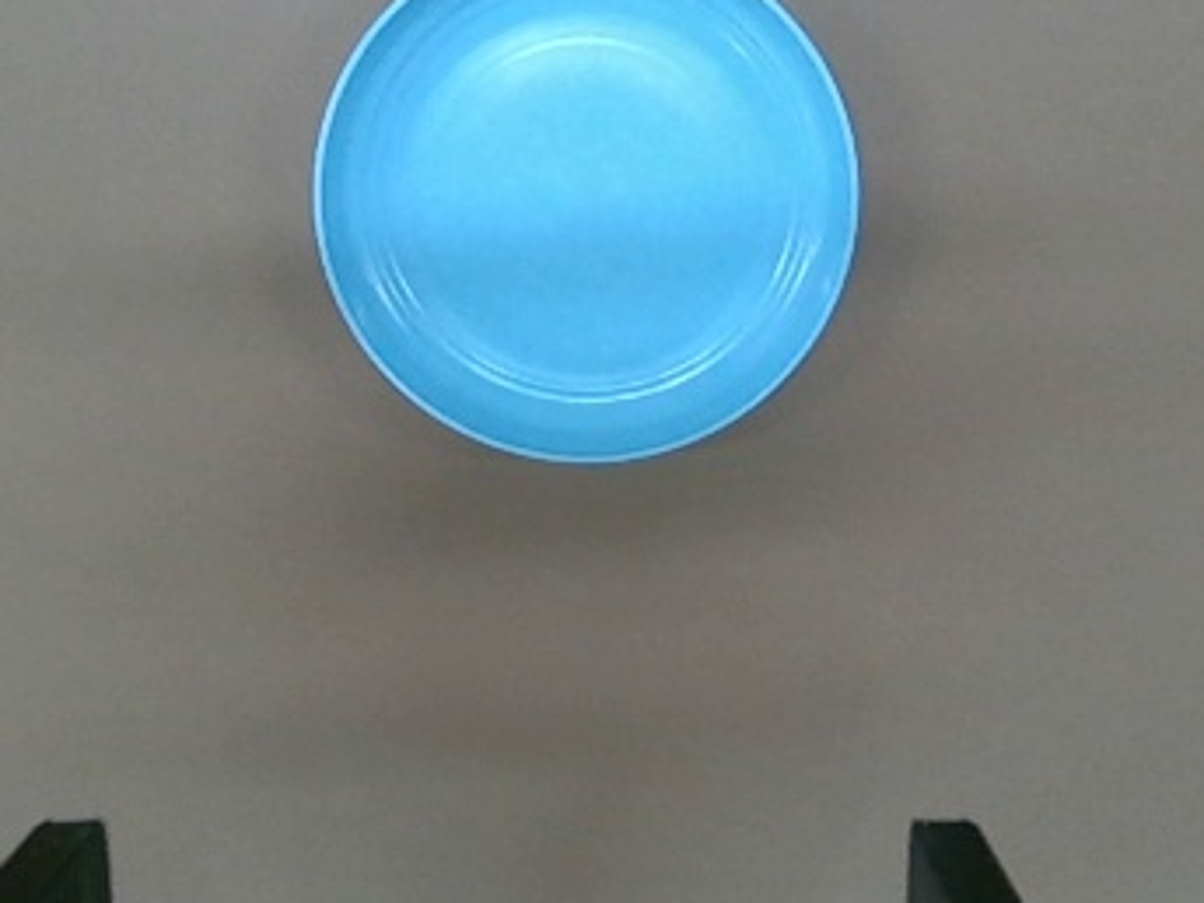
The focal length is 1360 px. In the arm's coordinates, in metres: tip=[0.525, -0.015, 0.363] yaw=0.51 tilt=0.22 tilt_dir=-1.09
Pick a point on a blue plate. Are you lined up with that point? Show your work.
Blue plate: pixel (582, 155)
Going straight down, the gripper lands at: (576, 213)
Gap right in the picture ≈ 0.002 m
Gap up in the picture ≈ 0.022 m
Picture right, in the arm's axes = (cos(yaw), sin(yaw)) = (cos(0.51), sin(0.51)) = (0.873, 0.488)
Picture up, in the arm's axes = (-sin(yaw), cos(yaw)) = (-0.488, 0.873)
Move = gap right · picture right + gap up · picture up = 0.002 · (0.873, 0.488) + 0.022 · (-0.488, 0.873) = (-0.009, 0.020) m
Goal = tip + move = (0.525, -0.015) + (-0.009, 0.020) = (0.516, 0.005) m
Distance to move = √((-0.009)² + 0.020²) = 0.022 m
Lined up (within 0.02 m)? 0.022 ≥ 0.02, so no
